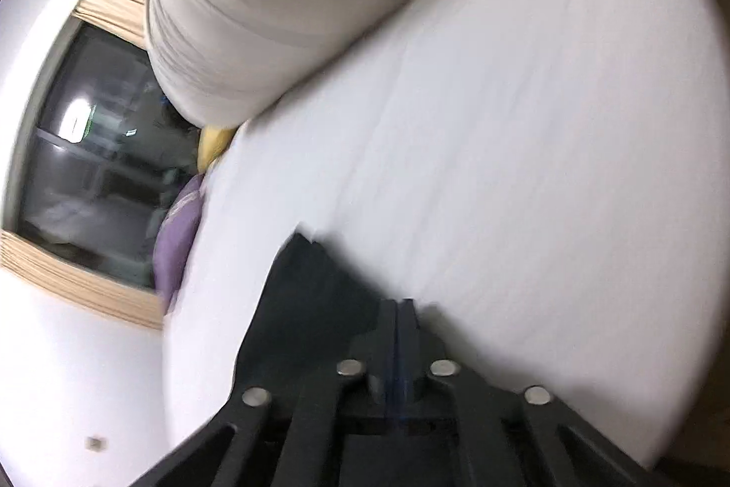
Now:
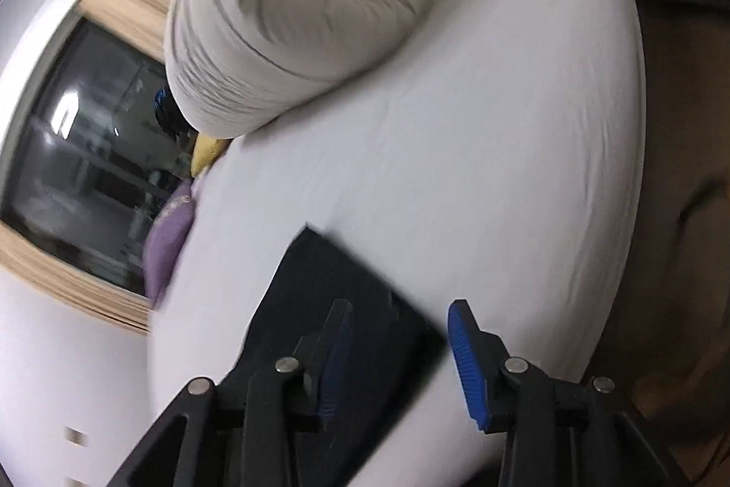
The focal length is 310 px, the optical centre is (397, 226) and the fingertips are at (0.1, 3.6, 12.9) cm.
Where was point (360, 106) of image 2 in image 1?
[364, 73]
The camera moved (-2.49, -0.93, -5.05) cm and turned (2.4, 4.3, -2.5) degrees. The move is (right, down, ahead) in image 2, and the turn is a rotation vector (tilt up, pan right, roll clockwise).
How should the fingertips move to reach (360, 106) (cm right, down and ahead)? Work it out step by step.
Match in image 1: (364, 73)
Lens distortion: too large to triangulate
Depth ≈ 33.0 cm
Right of the camera ≈ -4.2 cm
Down from the camera ≈ -13.7 cm
From the fingertips = (right, down, depth) − fingertips = (-4.2, -13.7, 33.0) − (0.1, 3.6, 12.9) = (-4.3, -17.3, 20.1) cm
Would the fingertips close on that exact spot? no
